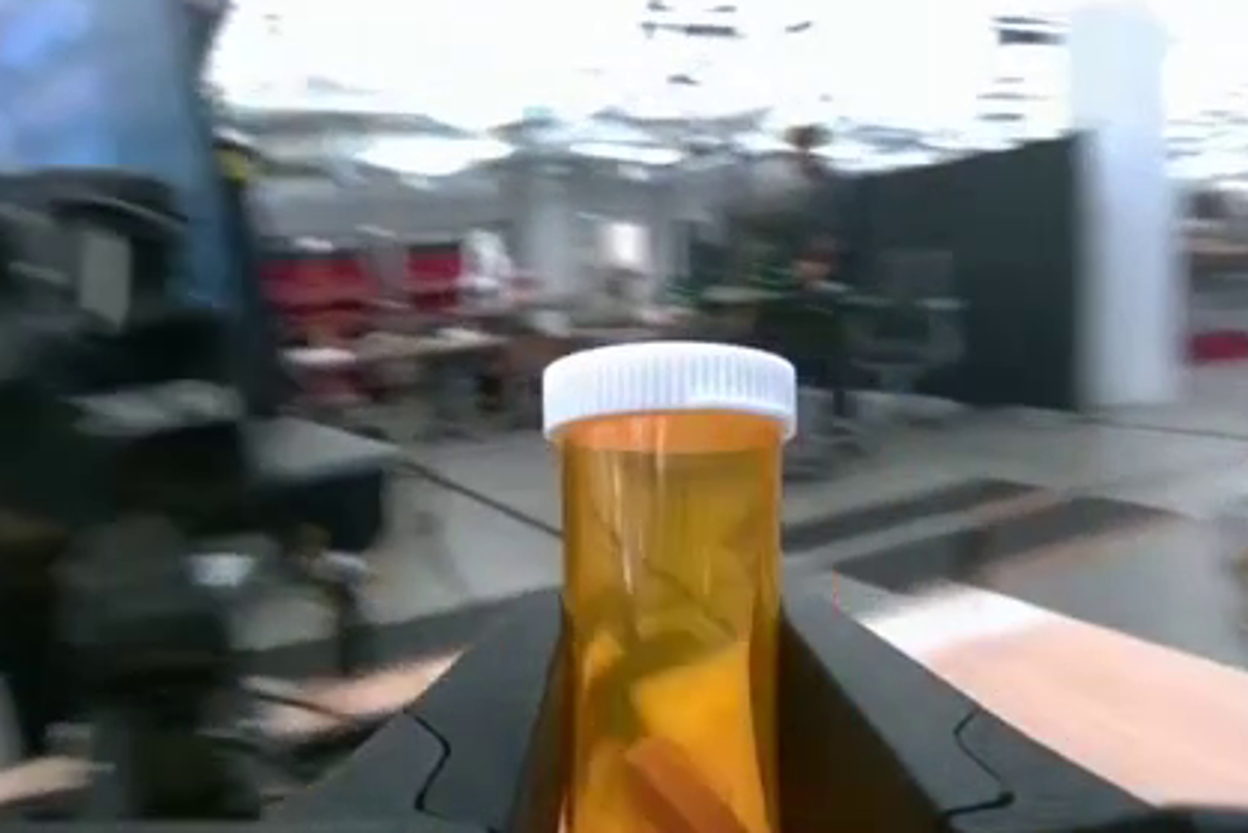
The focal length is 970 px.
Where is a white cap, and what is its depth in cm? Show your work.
Pixel: (637, 377)
Edges: (544, 387), (795, 390)
Size in the image = sqrt((795 - 544)^2 + (390 - 387)^2) = 251 px
Physical size: about 2.6 cm
Distance = focal length * physical size / size in the image = 970 * 2.6 / 251 = 10.0 cm
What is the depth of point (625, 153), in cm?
552.7
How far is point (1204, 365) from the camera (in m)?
5.492
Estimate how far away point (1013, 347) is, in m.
5.394
